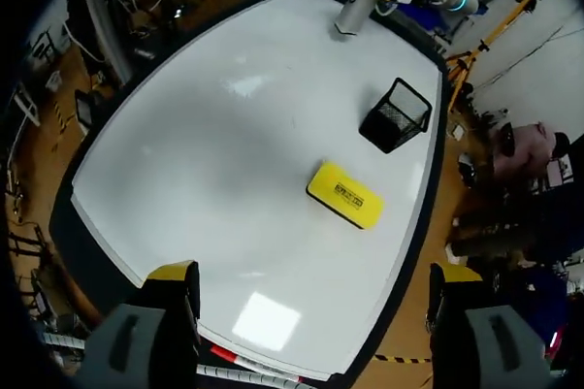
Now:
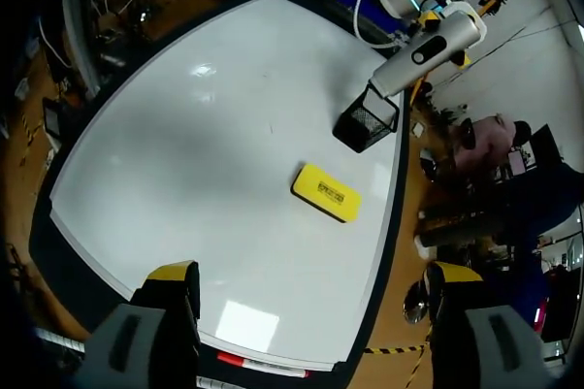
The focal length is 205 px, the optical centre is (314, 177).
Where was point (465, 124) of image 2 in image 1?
[505, 129]
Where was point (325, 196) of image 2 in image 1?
[342, 199]
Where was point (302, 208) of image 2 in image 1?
[318, 210]
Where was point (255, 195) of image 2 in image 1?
[271, 191]
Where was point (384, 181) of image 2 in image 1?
[413, 186]
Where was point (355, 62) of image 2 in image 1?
[387, 57]
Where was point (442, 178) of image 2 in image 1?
[480, 184]
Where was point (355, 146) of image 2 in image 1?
[383, 146]
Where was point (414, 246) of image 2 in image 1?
[445, 255]
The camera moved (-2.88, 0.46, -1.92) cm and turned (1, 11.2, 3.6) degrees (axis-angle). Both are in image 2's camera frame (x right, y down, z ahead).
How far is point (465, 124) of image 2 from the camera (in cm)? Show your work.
Same point in image 1: (505, 129)
Lens distortion: too large to triangulate
Depth by eye ~ 132.9 cm
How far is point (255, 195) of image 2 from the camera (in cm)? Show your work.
Same point in image 1: (271, 191)
Lens distortion: small
Corrected for the turn = (271, 191) rotated by (-1, -11.2, -3.6) degrees = (228, 200)
Parallax in x = 228 - 255 = -27 px
Pixels from centre = 228 - 314 = -86 px
Depth = (focal length * move right - pixels from centre * move ahead) / parallax = (205 * (-2.88) - (-86) * (-1.92)) / (-27) = (-590.4 - 165.12) / (-27) = -755.52 / (-27) = 28.0 cm
